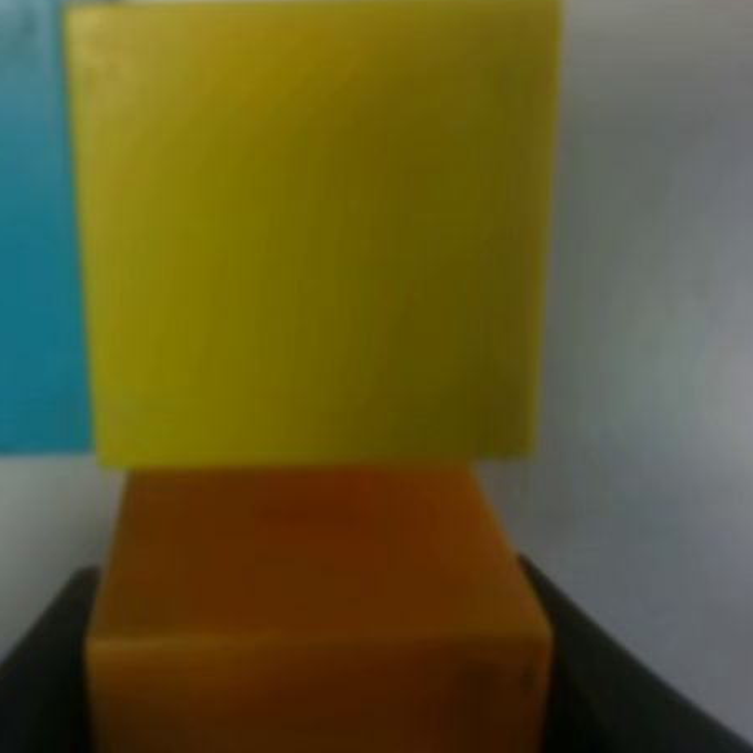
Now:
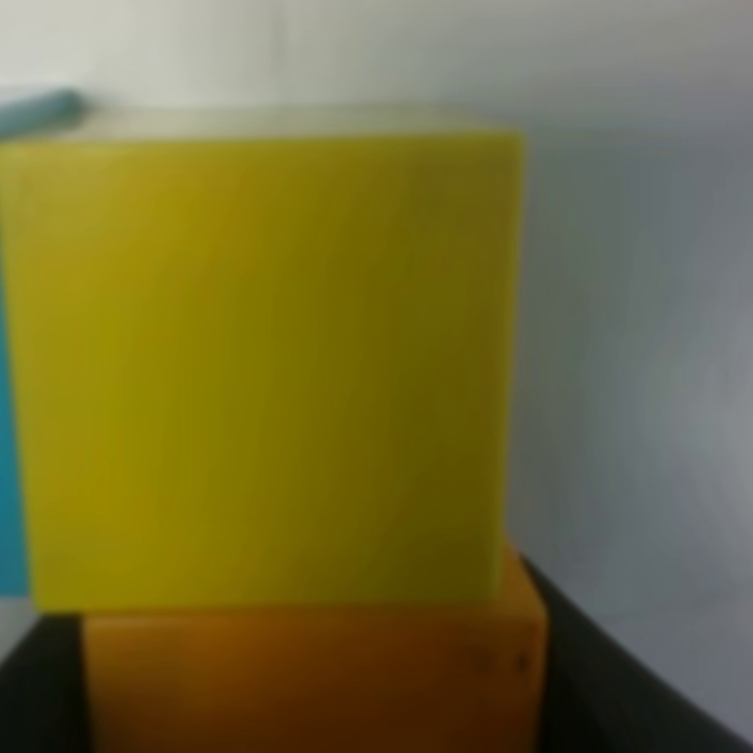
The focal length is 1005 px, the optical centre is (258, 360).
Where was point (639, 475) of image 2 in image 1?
[612, 379]
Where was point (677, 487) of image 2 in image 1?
[647, 392]
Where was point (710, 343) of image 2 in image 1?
[687, 252]
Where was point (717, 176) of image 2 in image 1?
[703, 88]
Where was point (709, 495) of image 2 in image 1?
[676, 401]
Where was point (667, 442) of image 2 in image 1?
[640, 348]
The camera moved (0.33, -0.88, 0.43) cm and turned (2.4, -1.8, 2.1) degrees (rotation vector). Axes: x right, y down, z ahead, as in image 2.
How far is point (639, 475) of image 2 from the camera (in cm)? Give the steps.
Match in image 1: (612, 379)
Lens distortion: small
Without the rotation = (612, 379) rotated by (-2.4, 1.8, -2.1) degrees = (650, 408)
Shift in y = 408 − 475 = -67 px
Pixels from centre = 408 − 360 = 48 px
Depth = (focal length × move down − pixels from centre × move ahead) / shift = (1005 × (-0.88) − 48 × 0.43) / (-67) = (-884.4 − 20.64) / (-67) = -905.04 / (-67) = 13.5 cm
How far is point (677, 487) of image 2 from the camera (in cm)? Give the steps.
Match in image 1: (647, 392)
Lens distortion: small
Without the rotation = (647, 392) rotated by (-2.4, 1.8, -2.1) degrees = (686, 420)
Shift in y = 420 − 487 = -67 px
Pixels from centre = 420 − 360 = 60 px
Depth = (focal length × move down − pixels from centre × move ahead) / shift = (1005 × (-0.88) − 60 × 0.43) / (-67) = (-884.4 − 25.8) / (-67) = -910.2 / (-67) = 13.6 cm
